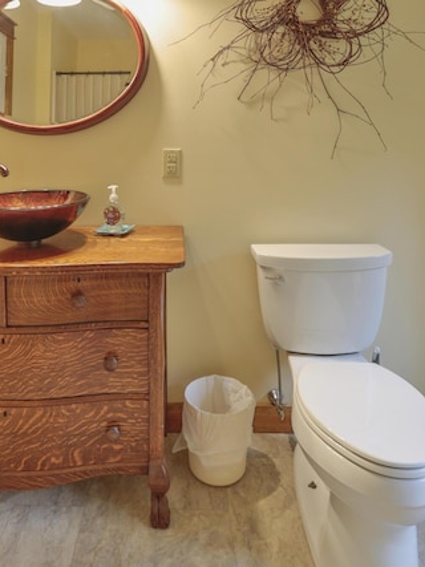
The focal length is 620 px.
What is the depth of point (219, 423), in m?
2.037
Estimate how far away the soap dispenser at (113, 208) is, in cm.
210.9
